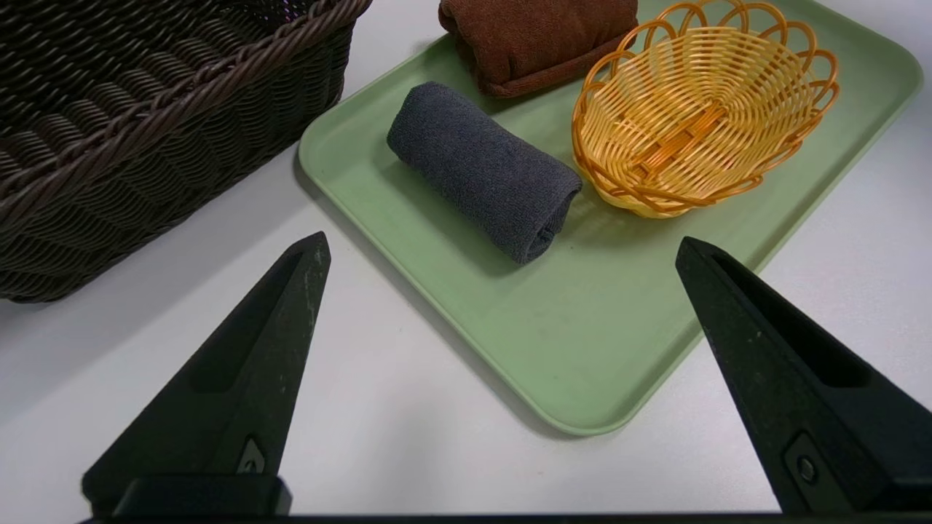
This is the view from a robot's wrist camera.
**Question:** Up or down in the image: which way must the green tray at (577, 322) move to reach the brown cloth at (532, 42)?
**Answer:** up

**Question:** Would the gripper, opening to 3 centimetres, be wide enough for the dark-grey cloth towel at (510, 186)? Reply YES or NO.
**Answer:** NO

**Question:** Can you tell me if the dark-grey cloth towel at (510, 186) is right or left of the small yellow wicker basket at (700, 108) in this shot?
**Answer:** left

**Question:** The brown cloth at (532, 42) doesn't move. Which way, right or left, does the small yellow wicker basket at (700, 108) need to travel in the image to reach it?
**Answer:** left

